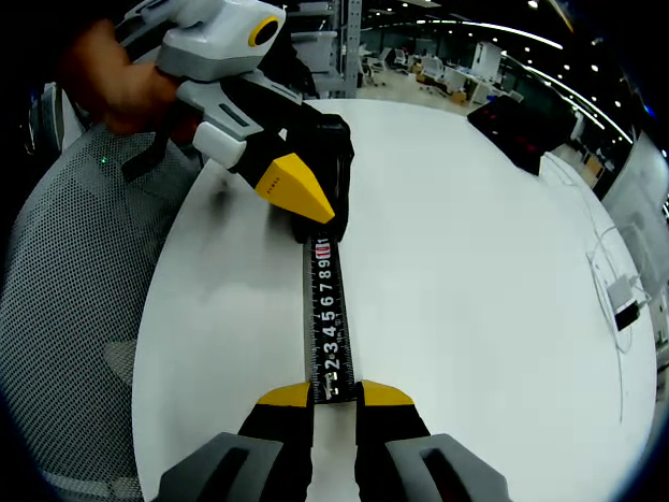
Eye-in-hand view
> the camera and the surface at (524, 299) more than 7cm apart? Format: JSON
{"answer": true}
